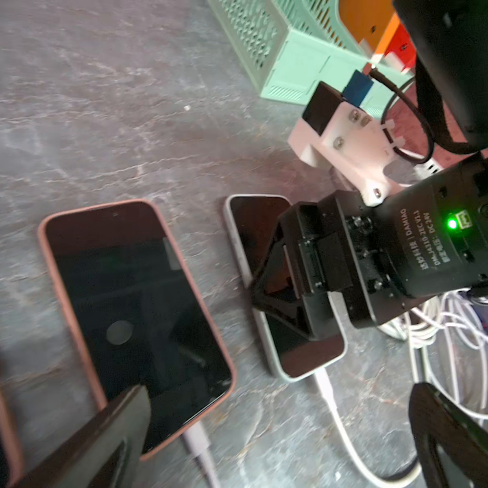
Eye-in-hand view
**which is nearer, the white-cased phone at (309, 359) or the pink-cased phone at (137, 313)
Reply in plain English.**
Comparing how far the white-cased phone at (309, 359) and the pink-cased phone at (137, 313) are from the camera, the nearer is the pink-cased phone.

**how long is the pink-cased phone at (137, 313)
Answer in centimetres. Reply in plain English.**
Judging from the image, the pink-cased phone at (137, 313) is about 15.3 centimetres long.

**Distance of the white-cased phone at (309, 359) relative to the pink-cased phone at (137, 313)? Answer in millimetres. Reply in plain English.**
The estimated distance from the white-cased phone at (309, 359) to the pink-cased phone at (137, 313) is 133 millimetres.

